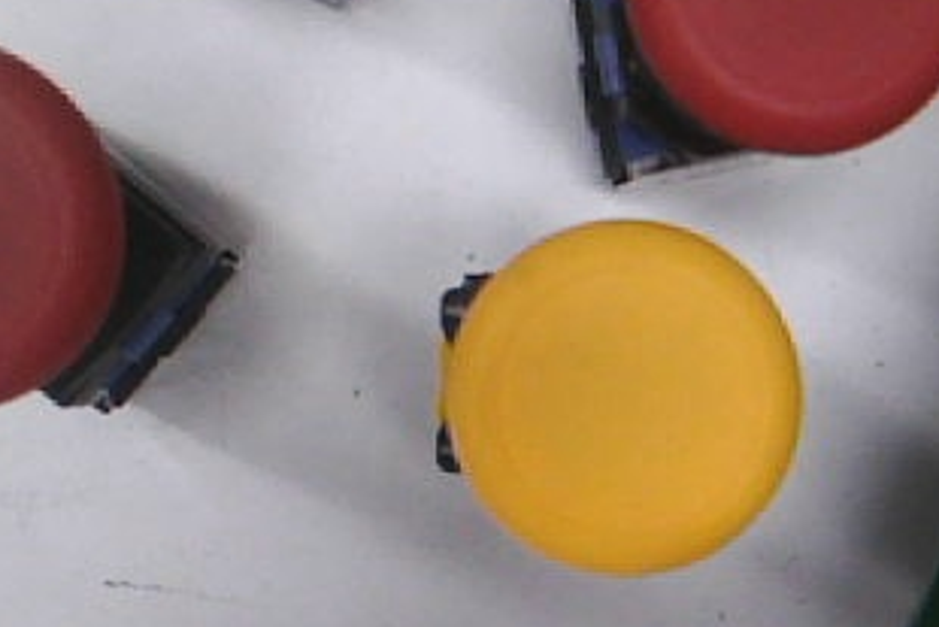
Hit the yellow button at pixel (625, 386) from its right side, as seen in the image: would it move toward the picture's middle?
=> Yes
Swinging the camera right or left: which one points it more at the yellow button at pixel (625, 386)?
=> Right
